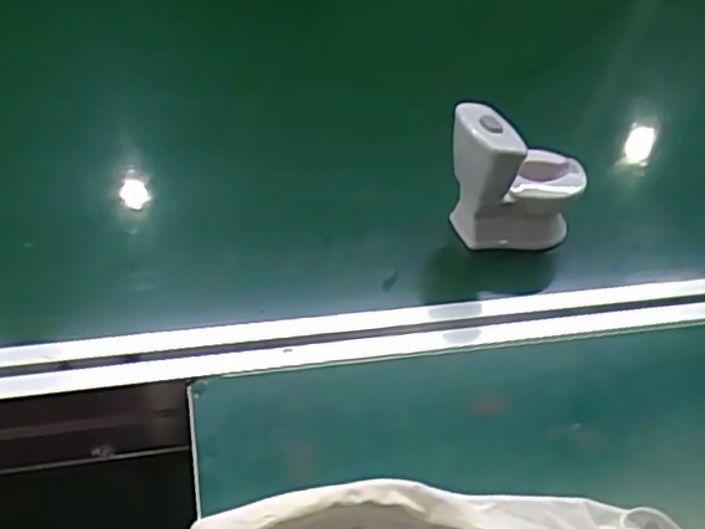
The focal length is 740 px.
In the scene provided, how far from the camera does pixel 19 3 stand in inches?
36.12

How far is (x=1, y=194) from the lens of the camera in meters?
0.900

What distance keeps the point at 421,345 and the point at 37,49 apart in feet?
2.128

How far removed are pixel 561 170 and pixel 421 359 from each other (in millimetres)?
197

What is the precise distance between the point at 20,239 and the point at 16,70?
0.207 metres

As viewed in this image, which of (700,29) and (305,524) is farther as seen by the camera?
(700,29)

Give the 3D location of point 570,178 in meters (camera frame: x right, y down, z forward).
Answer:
(0.160, -0.063, 0.540)

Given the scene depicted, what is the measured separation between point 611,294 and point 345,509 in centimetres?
25.9

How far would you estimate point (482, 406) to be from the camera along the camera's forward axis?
1.795ft

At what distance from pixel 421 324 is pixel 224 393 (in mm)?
135

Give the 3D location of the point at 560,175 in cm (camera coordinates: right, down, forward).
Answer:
(15.5, -6.6, 54.8)

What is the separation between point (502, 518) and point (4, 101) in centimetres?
81.0

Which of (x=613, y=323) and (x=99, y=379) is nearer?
(x=99, y=379)

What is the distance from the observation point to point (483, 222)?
534mm

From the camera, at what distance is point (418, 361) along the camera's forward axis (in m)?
0.460

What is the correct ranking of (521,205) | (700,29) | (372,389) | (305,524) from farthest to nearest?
1. (700,29)
2. (521,205)
3. (372,389)
4. (305,524)

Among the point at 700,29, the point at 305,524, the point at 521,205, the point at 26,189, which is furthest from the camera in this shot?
the point at 700,29

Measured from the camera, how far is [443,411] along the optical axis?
515 millimetres

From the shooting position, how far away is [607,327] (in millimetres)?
491

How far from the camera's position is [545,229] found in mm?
550

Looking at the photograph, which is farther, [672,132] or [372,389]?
[672,132]

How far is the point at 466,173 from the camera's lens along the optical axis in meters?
0.533

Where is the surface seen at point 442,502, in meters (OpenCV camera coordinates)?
(0.044, 0.117, 0.362)
